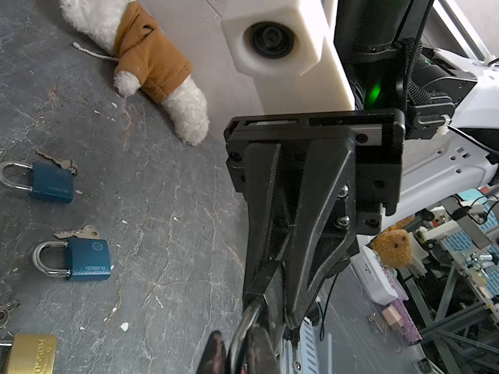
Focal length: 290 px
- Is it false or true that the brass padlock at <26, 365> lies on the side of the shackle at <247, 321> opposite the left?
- false
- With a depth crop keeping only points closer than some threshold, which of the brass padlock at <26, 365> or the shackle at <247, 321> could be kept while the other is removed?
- the shackle
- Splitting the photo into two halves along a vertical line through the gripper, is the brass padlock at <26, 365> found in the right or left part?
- left
